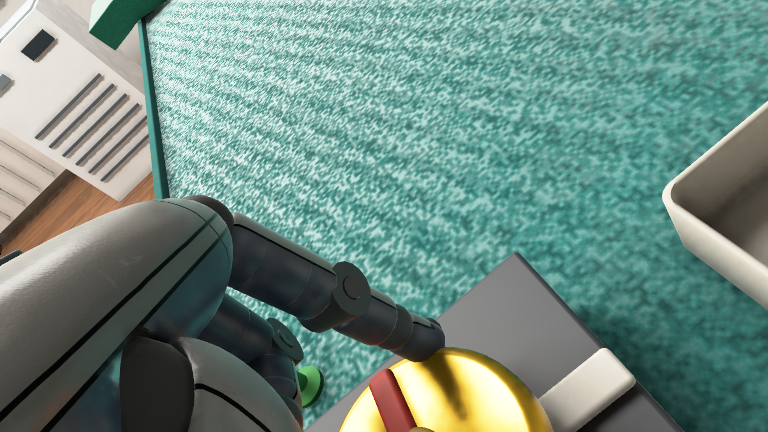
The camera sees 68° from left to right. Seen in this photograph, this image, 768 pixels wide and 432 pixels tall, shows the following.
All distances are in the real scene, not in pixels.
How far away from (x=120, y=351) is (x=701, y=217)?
218mm

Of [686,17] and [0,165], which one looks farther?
[0,165]

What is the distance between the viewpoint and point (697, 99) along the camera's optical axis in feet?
0.860

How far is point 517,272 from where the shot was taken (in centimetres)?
20.7

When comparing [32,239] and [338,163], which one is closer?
[338,163]

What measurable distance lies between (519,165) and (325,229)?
135mm

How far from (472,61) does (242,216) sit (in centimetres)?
27.9

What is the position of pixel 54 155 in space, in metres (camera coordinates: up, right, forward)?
(0.292, -1.590, 2.750)

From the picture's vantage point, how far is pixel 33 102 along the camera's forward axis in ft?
8.501

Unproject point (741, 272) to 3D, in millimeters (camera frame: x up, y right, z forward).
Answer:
(-19, 119, 189)

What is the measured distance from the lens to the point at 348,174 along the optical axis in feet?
1.283

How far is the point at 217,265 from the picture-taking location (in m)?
0.108

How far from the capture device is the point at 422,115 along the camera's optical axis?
0.379 metres

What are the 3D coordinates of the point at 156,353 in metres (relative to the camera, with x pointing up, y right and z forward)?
(-0.019, -0.032, 0.080)

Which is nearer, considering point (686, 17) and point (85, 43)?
point (686, 17)

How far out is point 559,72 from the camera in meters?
0.325

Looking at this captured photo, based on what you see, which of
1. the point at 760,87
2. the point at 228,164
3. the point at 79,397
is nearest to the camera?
the point at 79,397

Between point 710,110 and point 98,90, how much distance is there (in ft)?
9.442

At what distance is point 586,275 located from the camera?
0.246 m

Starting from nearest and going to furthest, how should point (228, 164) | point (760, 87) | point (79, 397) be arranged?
point (79, 397)
point (760, 87)
point (228, 164)

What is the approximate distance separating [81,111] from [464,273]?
2.861 m

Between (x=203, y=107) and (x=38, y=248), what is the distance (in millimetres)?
561

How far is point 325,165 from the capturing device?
41.4 centimetres
